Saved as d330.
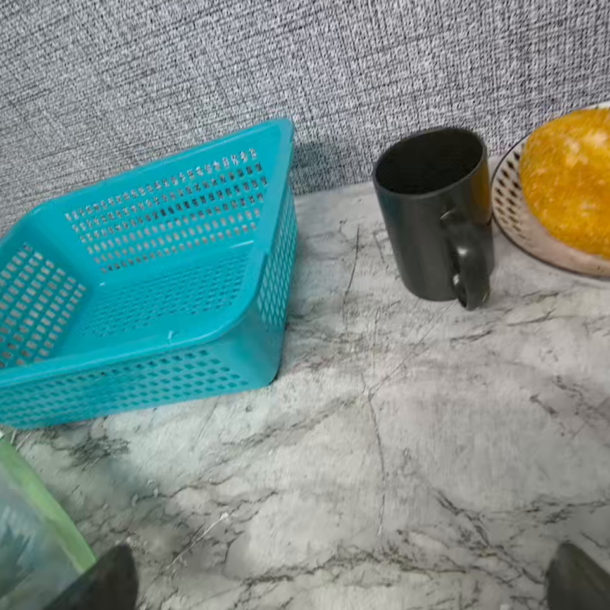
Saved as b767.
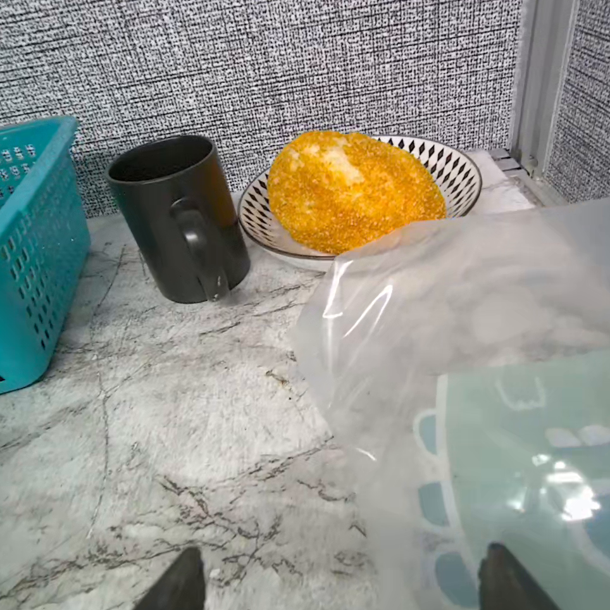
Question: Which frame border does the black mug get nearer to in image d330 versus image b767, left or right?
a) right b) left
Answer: a) right

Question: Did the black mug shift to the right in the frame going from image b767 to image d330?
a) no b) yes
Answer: b) yes

